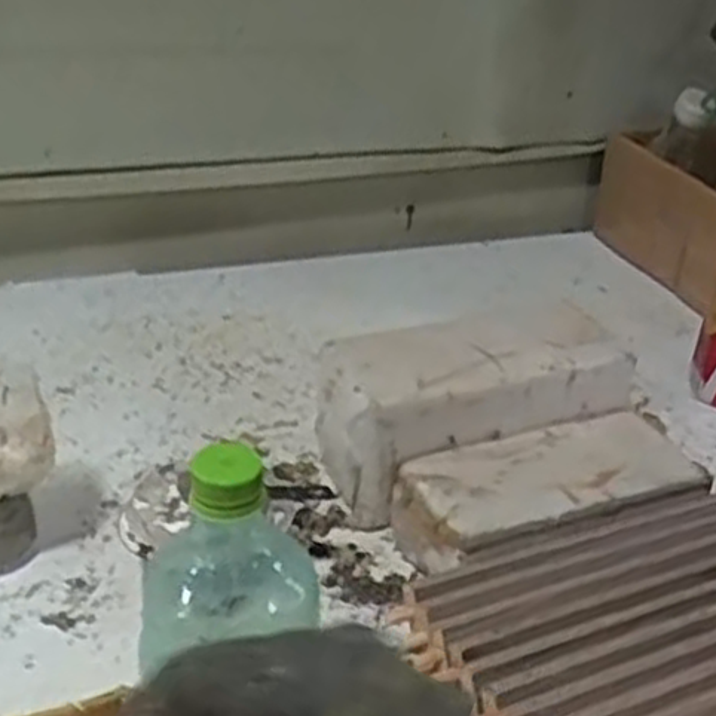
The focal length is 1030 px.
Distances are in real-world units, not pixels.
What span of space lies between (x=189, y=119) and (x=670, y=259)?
21.16 inches

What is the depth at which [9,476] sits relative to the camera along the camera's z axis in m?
0.653

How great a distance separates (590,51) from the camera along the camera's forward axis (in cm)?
117.3

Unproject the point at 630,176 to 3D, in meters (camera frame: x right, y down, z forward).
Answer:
(0.313, -0.209, 1.179)

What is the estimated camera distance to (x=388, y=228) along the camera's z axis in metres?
1.213

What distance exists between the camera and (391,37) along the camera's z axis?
43.61 inches

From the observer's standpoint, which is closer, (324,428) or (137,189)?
(324,428)

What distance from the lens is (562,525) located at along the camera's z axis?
662 millimetres

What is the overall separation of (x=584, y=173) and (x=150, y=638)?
93.9cm

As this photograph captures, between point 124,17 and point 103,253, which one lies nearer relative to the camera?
point 124,17

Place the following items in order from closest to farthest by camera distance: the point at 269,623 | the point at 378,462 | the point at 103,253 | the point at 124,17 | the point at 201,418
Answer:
the point at 269,623 < the point at 378,462 < the point at 201,418 < the point at 124,17 < the point at 103,253

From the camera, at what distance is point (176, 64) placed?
1085mm

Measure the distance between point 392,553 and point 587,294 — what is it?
0.515 metres

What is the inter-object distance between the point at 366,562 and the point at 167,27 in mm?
603

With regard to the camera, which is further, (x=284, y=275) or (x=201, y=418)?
(x=284, y=275)

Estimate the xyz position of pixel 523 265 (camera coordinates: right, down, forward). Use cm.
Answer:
(19.3, -10.7, 119.8)

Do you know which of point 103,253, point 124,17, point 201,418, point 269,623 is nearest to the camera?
point 269,623

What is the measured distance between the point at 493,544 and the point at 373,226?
2.066 ft

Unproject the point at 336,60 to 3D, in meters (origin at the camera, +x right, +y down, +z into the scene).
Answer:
(-0.019, -0.310, 1.122)

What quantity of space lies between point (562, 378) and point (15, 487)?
37.6 cm

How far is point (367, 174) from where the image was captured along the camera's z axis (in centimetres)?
114.7

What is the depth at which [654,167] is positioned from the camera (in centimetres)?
113.4

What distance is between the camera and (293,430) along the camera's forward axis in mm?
852
